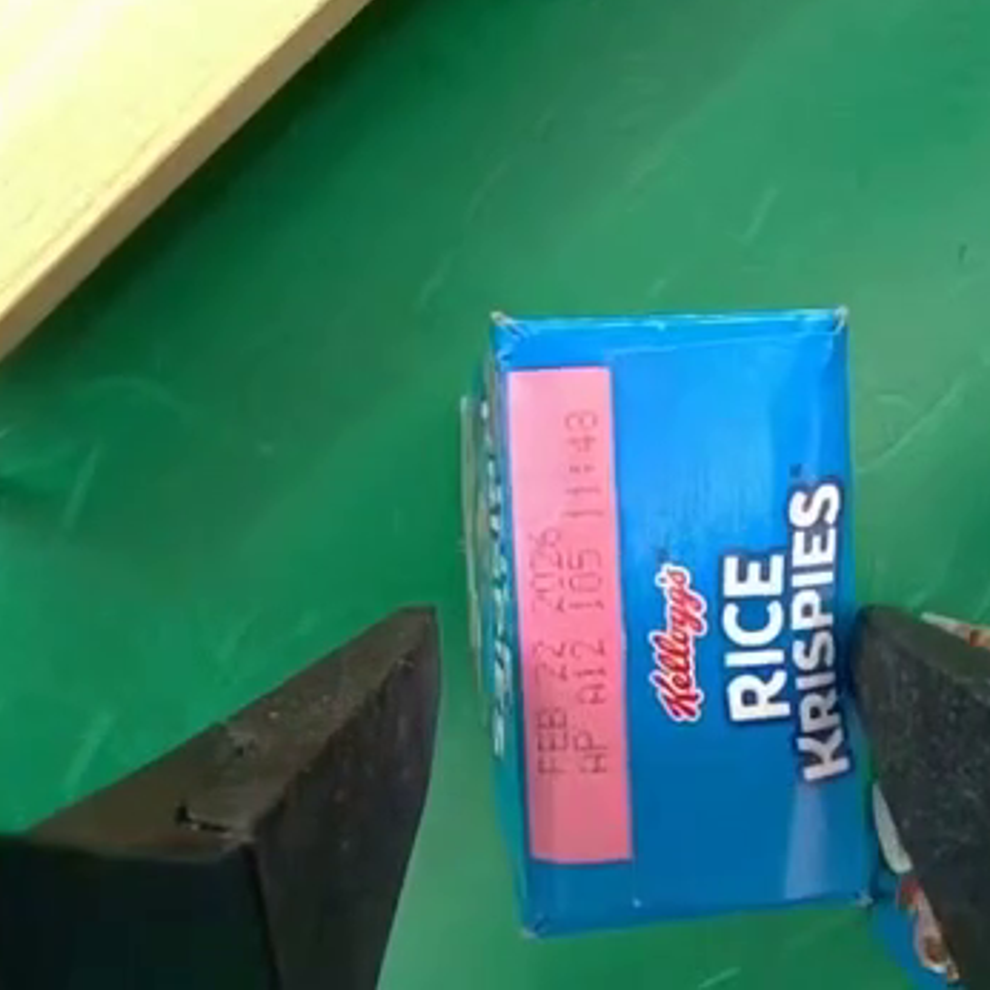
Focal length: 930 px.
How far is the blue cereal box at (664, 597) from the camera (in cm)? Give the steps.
Real size ≈ 6.7 cm
Endpoints: (648, 318), (683, 912)
Apparent size = √((683 - 648)² + (912 - 318)²) = 595 px
Distance = focal length × real size / apparent size = 930 × 6.7 / 595 = 10.5 cm
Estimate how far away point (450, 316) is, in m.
0.23
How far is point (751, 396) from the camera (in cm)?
10.5
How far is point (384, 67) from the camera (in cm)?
22.4
